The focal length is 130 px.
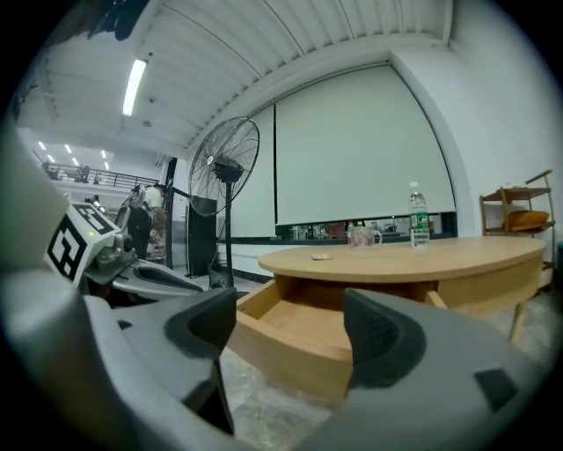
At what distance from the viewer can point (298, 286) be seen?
0.396 m

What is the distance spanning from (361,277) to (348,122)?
1.554 m

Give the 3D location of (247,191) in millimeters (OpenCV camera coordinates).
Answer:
(-529, -469, 1799)

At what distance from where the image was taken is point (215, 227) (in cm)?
178.5

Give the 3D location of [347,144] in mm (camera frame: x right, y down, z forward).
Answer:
(605, -786, 1123)

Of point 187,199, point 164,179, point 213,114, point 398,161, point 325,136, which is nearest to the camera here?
point 398,161

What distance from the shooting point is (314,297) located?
324mm

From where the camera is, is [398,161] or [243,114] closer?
[398,161]

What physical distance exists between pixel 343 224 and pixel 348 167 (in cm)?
54.6

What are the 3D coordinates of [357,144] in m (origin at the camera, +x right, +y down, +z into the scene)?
(0.692, -0.776, 1.068)

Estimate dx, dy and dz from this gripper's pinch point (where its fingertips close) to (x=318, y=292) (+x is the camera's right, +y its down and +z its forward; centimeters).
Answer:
(10.3, 13.8, 24.3)

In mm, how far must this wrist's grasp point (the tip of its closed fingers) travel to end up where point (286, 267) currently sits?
185

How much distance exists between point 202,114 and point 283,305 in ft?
11.130

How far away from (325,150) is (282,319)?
4.764 feet

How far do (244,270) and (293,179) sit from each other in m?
1.211

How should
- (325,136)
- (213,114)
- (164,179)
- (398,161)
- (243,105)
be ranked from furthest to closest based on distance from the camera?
1. (164,179)
2. (213,114)
3. (243,105)
4. (325,136)
5. (398,161)

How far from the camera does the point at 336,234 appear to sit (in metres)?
1.324

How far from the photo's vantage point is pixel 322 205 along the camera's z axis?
124.4 centimetres

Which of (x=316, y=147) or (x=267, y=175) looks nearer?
(x=316, y=147)

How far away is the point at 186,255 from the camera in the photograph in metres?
1.416

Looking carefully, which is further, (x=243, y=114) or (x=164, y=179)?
(x=164, y=179)

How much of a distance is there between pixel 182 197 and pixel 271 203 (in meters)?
1.090

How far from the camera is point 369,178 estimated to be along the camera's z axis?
3.346 ft

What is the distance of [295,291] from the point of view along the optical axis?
0.370 meters

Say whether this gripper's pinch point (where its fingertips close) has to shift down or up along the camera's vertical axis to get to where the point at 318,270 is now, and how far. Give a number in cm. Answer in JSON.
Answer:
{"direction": "down", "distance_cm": 3.6}

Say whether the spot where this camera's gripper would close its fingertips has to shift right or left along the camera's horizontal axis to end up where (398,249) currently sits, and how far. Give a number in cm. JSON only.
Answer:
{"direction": "right", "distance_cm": 40.8}

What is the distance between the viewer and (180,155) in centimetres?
283.9
